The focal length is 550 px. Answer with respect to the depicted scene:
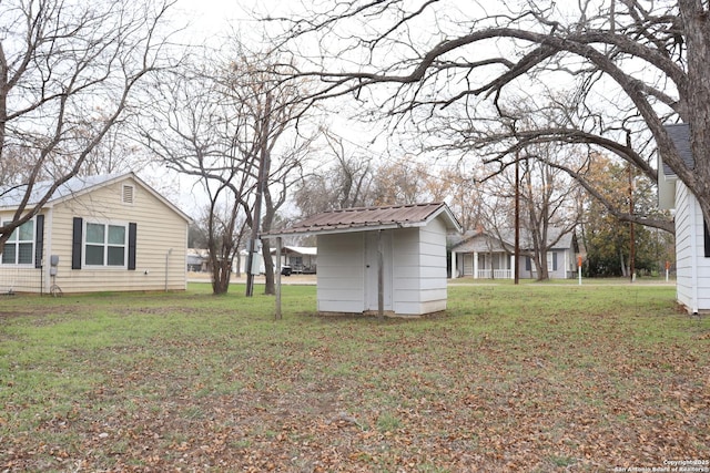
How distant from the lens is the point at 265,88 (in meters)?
8.68

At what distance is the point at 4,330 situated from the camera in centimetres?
878

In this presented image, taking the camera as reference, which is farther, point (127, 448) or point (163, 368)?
point (163, 368)

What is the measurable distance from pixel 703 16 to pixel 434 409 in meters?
4.05

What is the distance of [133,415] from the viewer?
15.0 ft

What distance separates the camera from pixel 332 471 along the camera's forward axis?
356 centimetres

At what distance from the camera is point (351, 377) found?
5.86 metres

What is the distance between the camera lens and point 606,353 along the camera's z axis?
6.80 m

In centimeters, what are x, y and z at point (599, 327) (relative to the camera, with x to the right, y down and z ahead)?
(412, 153, 923)

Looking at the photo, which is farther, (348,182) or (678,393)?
(348,182)

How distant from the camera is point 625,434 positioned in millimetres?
4066

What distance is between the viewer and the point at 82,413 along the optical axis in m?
4.60

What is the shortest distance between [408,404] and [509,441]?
3.53 ft

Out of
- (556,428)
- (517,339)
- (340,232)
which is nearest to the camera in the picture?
(556,428)

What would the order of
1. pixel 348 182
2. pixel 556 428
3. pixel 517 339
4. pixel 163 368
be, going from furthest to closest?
pixel 348 182, pixel 517 339, pixel 163 368, pixel 556 428

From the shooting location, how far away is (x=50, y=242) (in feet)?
52.3

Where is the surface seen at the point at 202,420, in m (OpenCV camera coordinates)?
(-1.25, 1.51, 4.50)

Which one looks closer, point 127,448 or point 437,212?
point 127,448

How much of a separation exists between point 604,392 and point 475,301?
10.3m

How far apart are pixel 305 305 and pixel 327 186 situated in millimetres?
17630

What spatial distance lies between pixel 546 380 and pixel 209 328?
5.96 m

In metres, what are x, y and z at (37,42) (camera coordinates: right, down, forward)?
(-6.01, -3.67, 10.37)

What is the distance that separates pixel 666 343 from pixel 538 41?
170 inches
